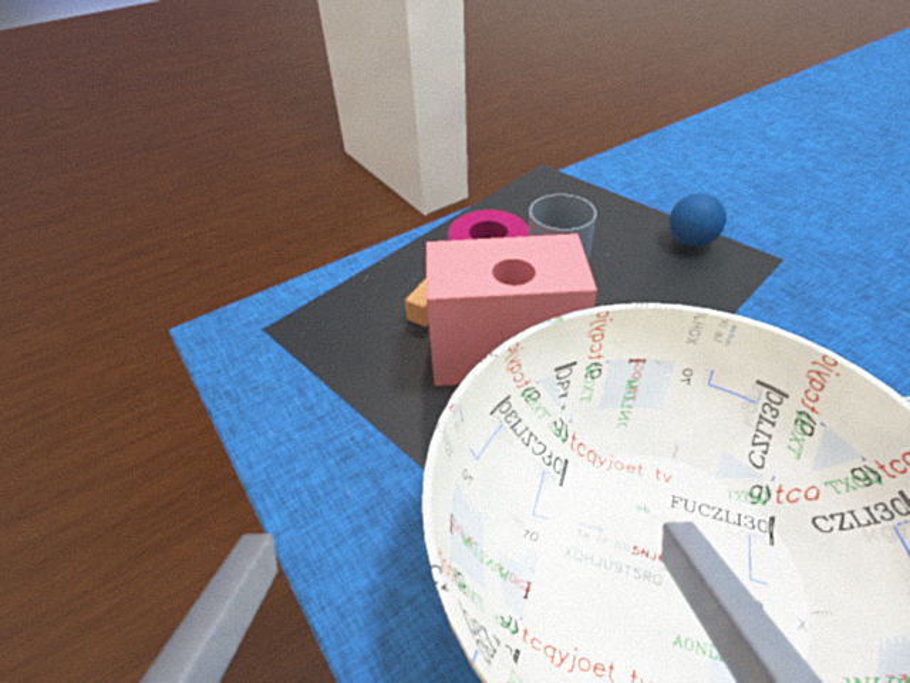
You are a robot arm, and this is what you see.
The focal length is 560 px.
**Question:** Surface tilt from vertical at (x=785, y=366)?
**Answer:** 10 degrees

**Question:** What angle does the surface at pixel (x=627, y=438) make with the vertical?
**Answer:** 44 degrees

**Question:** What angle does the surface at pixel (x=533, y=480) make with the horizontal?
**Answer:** 46 degrees

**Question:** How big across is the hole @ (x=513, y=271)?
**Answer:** 2.6 cm

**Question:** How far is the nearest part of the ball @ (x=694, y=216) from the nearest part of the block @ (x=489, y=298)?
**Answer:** 12.7 cm

